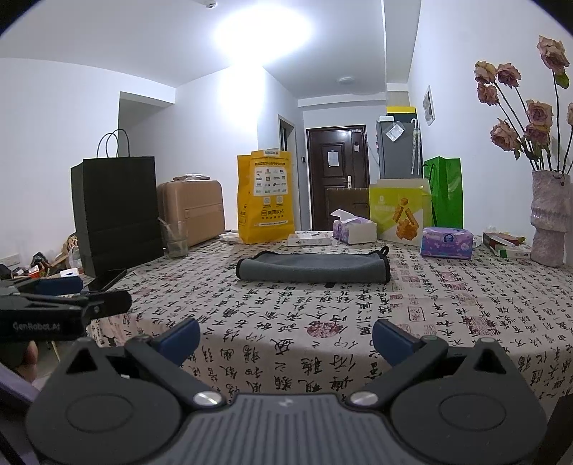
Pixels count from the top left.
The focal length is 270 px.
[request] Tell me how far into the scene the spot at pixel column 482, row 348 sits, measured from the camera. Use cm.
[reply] 7 cm.
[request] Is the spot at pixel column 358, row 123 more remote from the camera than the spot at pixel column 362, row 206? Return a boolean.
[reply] True
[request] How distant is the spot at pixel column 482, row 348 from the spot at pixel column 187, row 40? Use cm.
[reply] 333 cm.
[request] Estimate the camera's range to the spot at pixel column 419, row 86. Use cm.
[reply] 228 cm.
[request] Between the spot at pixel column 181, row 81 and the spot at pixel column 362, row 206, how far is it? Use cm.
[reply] 336 cm.
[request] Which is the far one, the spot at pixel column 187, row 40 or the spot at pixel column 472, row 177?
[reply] The spot at pixel column 187, row 40.
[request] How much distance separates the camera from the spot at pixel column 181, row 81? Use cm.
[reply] 301 cm.
